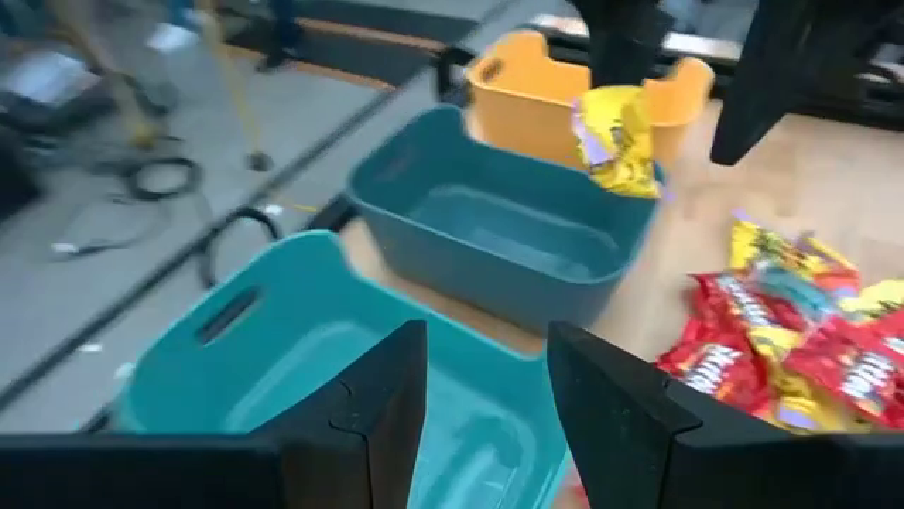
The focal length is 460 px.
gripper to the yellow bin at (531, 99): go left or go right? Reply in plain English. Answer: Hmm, right.
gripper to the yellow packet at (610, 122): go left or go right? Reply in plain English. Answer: Hmm, right.
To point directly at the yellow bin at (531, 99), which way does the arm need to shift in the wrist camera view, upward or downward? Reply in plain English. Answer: Up, in the image.
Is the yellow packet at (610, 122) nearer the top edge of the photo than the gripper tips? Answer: Yes.
